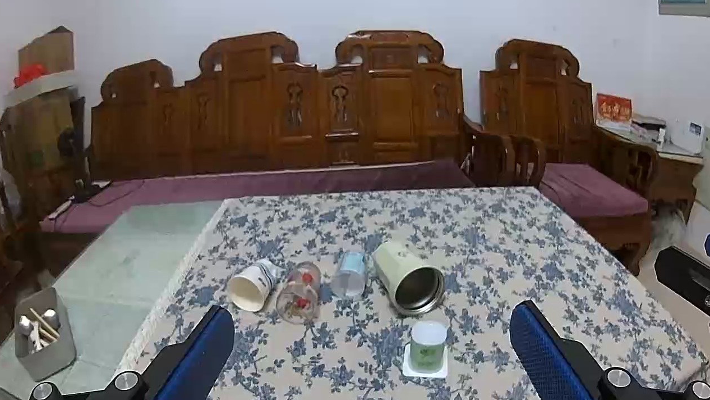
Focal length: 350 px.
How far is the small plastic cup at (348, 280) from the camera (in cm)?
63.3
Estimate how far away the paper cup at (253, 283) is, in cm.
58.3
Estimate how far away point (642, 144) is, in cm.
124.8
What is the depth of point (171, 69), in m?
1.524
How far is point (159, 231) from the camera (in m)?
0.826
